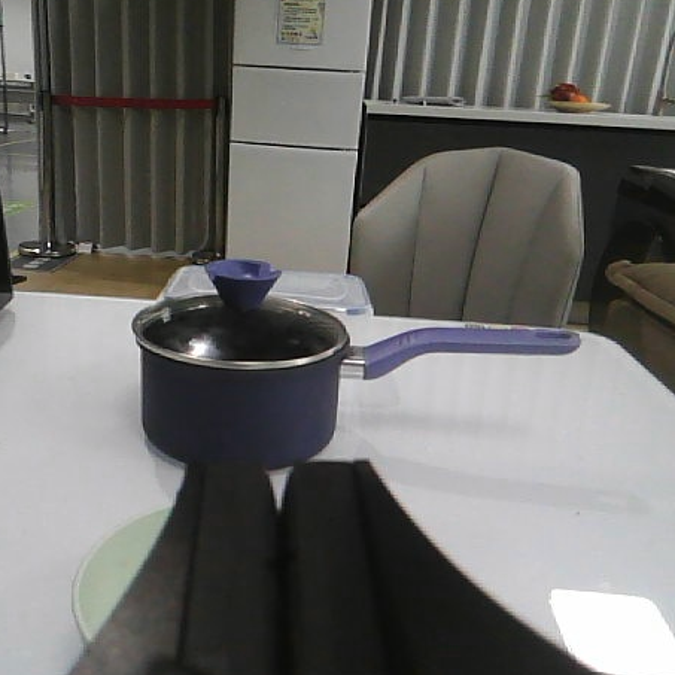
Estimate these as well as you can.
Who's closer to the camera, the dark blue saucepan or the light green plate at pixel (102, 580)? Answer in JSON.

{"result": "light green plate"}

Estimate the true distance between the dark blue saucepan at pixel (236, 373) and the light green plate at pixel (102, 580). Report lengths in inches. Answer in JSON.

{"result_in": 6.4}

